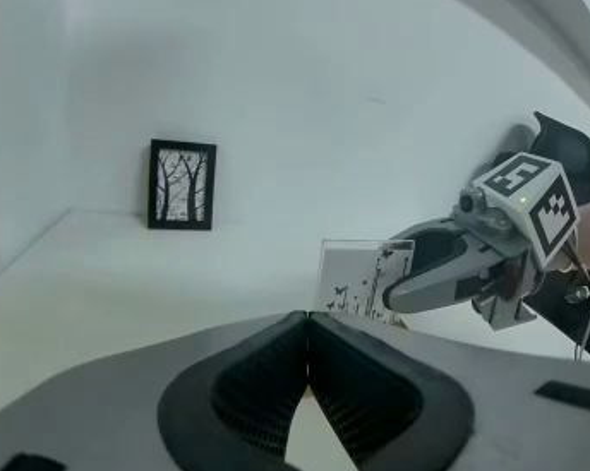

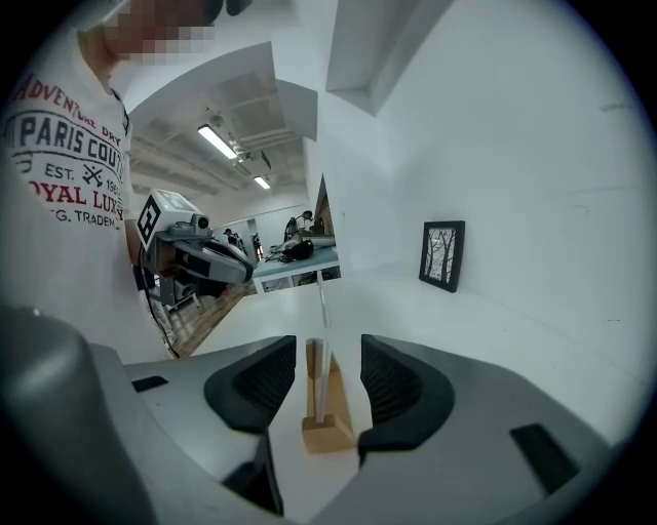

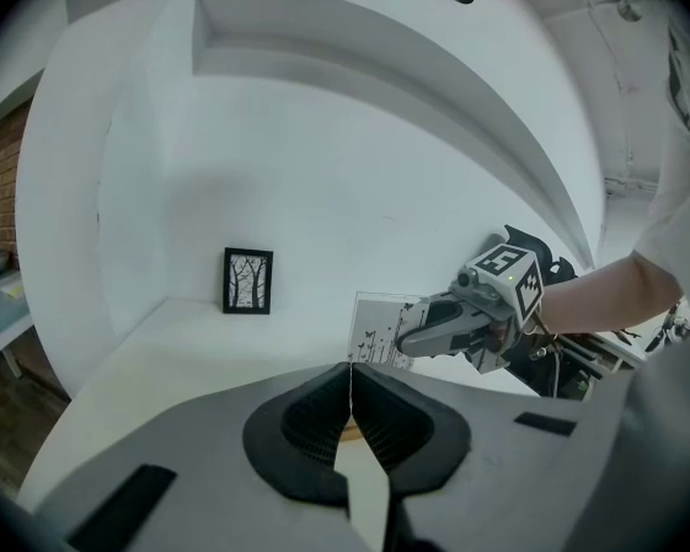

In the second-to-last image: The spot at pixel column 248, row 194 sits 4299 millimeters from the camera.
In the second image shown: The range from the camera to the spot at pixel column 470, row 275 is 255 millimeters.
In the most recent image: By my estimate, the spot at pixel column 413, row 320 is 190 millimeters from the camera.
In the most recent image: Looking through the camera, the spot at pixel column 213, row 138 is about 307 millimeters away.
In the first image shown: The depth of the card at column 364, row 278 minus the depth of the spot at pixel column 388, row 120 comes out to -259 millimeters.
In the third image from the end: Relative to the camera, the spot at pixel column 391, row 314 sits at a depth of 234 millimeters.
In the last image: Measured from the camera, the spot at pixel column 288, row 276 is 455 millimeters away.
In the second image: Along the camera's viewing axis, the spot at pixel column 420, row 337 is 207 millimeters out.
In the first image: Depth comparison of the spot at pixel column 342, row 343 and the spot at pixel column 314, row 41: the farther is the spot at pixel column 314, row 41.
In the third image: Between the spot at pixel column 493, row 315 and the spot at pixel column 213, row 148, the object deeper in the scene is the spot at pixel column 213, row 148.
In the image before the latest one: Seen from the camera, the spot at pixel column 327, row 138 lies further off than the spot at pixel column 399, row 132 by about 117 millimeters.
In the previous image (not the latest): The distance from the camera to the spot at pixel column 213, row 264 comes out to 161 millimeters.
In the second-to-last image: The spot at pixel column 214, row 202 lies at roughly 4186 millimeters from the camera.
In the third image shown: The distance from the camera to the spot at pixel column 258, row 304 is 422 millimeters.
